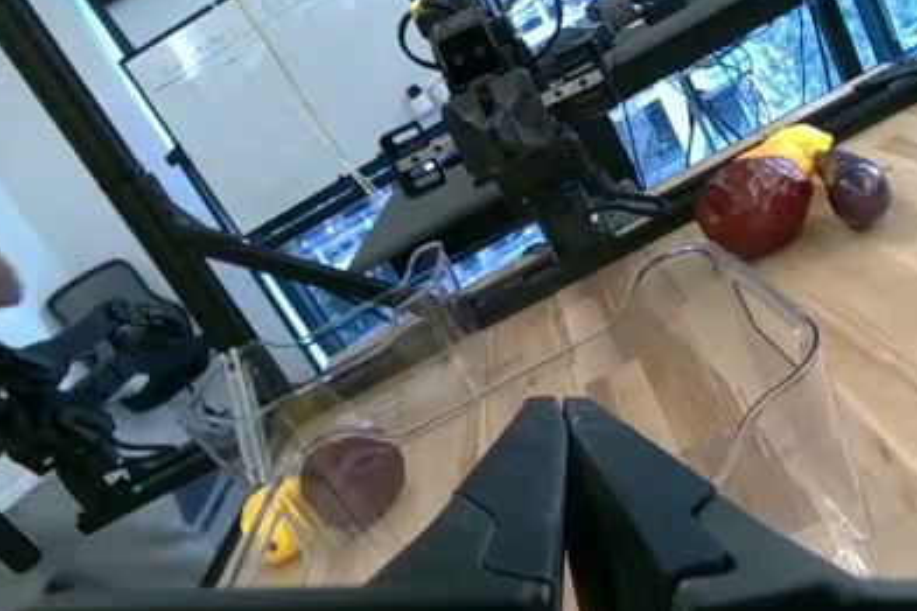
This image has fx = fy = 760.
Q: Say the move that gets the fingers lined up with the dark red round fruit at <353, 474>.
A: 11.3 centimeters to the left, 23.8 centimeters down
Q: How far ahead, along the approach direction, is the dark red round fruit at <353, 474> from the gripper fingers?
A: 35.1 centimeters
